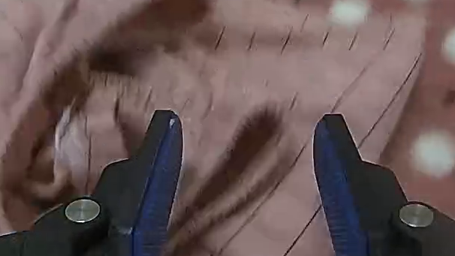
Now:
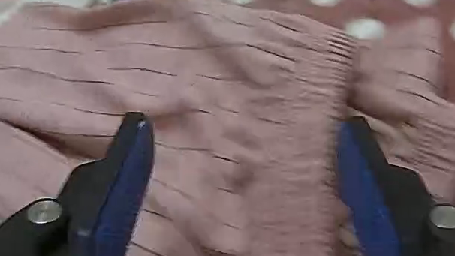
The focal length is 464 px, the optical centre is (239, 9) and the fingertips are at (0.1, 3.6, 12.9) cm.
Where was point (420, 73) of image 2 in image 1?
[394, 80]
